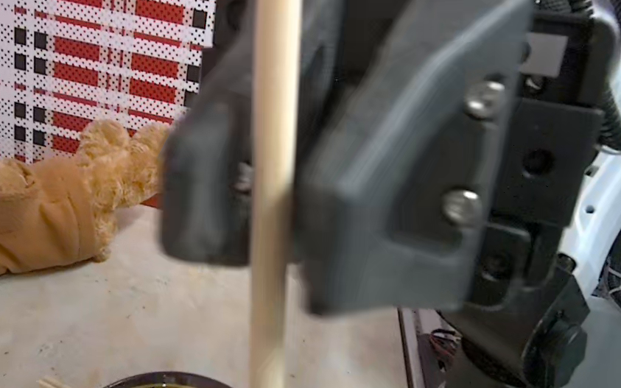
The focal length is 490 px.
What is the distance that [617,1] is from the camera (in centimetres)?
27.1

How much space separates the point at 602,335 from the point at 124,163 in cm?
56.1

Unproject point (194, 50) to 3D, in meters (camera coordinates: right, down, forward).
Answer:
(-0.160, -0.184, 0.657)

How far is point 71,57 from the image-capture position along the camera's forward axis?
668 mm

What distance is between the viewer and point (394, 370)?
0.472 m

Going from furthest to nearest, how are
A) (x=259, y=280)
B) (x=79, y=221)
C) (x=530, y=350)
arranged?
1. (x=79, y=221)
2. (x=530, y=350)
3. (x=259, y=280)

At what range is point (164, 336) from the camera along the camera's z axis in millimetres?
433

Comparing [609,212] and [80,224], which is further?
[80,224]

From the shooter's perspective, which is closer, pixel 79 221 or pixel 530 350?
pixel 530 350

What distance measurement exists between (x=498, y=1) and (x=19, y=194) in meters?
0.389

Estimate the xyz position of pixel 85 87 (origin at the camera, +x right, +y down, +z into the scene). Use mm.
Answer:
(-327, -145, 681)

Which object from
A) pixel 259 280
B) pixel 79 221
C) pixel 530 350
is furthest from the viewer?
pixel 79 221

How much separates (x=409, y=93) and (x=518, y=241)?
0.198 ft

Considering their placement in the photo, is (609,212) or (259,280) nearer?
(259,280)

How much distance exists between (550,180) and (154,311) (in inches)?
16.04

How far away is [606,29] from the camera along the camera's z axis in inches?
4.70

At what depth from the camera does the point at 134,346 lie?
414 millimetres

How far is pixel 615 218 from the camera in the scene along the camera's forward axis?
14.29 inches

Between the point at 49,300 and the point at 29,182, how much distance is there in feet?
0.362

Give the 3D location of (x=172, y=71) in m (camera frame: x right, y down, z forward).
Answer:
(-0.194, -0.161, 0.668)

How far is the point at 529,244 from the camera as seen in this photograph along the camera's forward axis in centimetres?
12.4

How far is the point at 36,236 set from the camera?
1.382ft

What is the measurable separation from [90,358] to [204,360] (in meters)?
0.092
